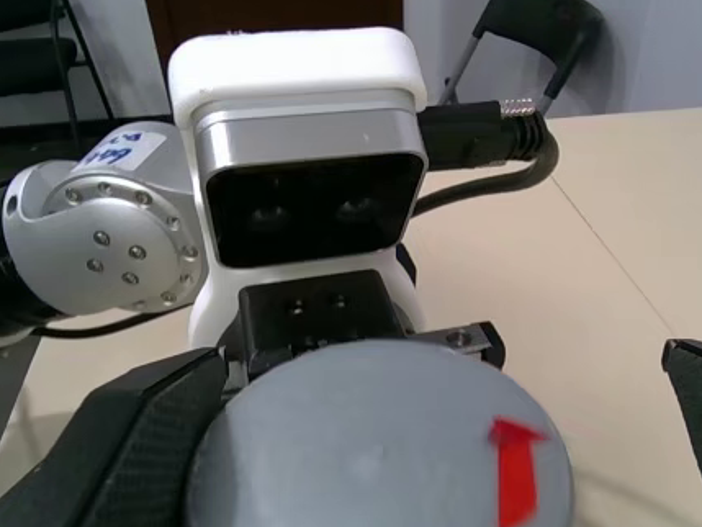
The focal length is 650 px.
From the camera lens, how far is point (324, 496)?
73 mm

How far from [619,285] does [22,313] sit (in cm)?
37.5

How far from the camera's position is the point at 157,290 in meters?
0.24

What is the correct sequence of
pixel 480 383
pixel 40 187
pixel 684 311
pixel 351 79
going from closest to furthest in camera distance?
pixel 480 383 → pixel 351 79 → pixel 40 187 → pixel 684 311

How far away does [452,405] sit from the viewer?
3.26 inches

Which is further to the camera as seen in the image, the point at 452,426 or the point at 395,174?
the point at 395,174

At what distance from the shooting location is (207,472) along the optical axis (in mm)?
82

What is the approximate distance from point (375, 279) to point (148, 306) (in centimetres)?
12.5

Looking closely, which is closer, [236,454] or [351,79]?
[236,454]

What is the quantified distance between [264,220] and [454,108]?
60mm

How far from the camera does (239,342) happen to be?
0.16m

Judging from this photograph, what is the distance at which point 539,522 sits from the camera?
6.9cm

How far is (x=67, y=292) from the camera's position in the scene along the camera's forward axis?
0.24m

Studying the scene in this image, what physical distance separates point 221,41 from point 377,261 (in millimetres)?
64

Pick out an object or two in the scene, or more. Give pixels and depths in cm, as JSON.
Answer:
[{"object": "lid", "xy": [377, 499], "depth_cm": 7.2}]

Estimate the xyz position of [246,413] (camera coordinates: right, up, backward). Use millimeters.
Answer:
(-14, -20, -86)

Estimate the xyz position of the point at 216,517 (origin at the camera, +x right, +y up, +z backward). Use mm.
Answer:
(-16, -30, -76)

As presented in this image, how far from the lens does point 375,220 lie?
144 mm
